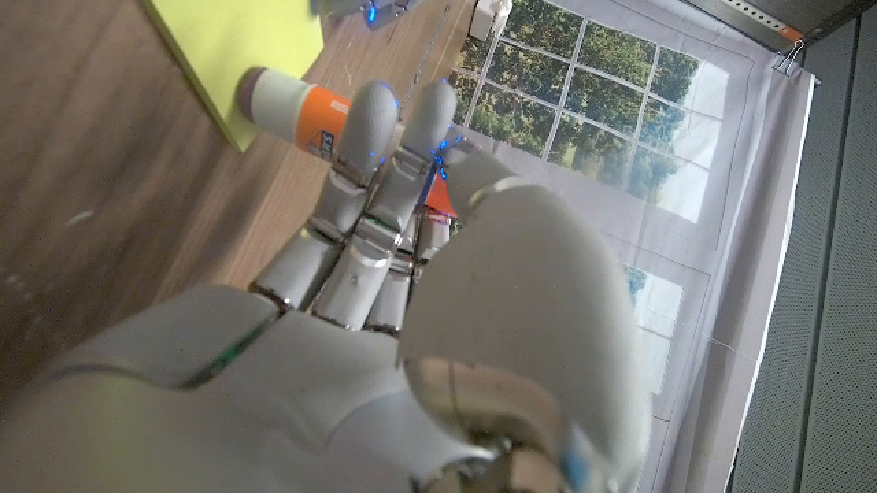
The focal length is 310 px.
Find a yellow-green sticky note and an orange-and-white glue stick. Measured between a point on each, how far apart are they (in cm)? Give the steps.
Yellow-green sticky note: pixel (229, 36), depth ≈ 11.3 cm
Orange-and-white glue stick: pixel (293, 108), depth ≈ 11.5 cm
Difference across the image ≈ 3.3 cm
Depth difference = 11.5 - 11.3 = 0.2 cm
Distance = sqrt(difference across the image^2 + depth difference^2) = sqrt(3.3^2 + 0.2^2) = 3.3 cm
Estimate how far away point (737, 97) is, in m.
0.76
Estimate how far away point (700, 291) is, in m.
0.70
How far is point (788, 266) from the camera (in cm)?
124.7
